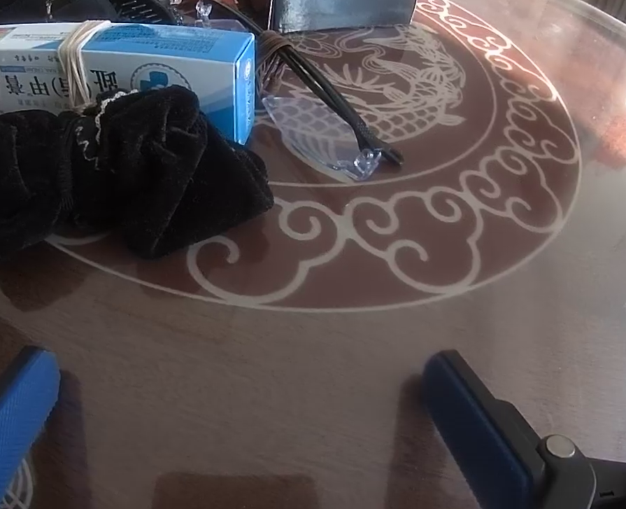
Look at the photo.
**I'm trying to tell which is farther from the camera, the black scrunchie at (112, 175) or the surface at (555, 204). Reply in plain English.**
Ranking the black scrunchie at (112, 175) and the surface at (555, 204) by depth, the farther comes out as the surface at (555, 204).

**Distance of the surface at (520, 30) from the lens (m)? Reply in plain English.**
From the viewpoint of this photo, the surface at (520, 30) is 0.295 m away.

**In terms of depth, which comes first from the camera: the surface at (175, 102) or the surface at (455, 277)? Reply in plain English.**
Of the two, the surface at (175, 102) and the surface at (455, 277), the one nearest the camera is the surface at (175, 102).

**What distance is the surface at (222, 232) from the camera at (m)? Reply in plain English.**
The estimated depth of the surface at (222, 232) from the camera is 0.135 m.

